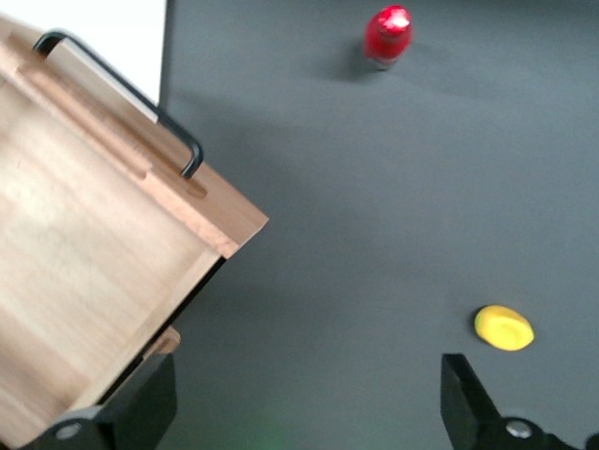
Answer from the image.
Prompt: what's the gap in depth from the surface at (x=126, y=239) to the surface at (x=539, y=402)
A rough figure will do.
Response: Approx. 21 cm

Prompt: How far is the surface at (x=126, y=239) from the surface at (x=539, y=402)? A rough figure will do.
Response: Approx. 65 cm

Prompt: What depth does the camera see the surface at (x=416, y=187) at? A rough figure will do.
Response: Approx. 64 cm

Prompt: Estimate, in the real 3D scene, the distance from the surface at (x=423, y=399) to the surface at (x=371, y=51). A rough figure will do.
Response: Approx. 53 cm

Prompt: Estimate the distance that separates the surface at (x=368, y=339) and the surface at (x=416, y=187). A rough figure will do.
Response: Approx. 24 cm

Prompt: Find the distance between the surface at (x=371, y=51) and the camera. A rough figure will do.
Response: Approx. 51 cm

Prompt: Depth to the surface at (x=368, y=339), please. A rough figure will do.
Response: Approx. 70 cm

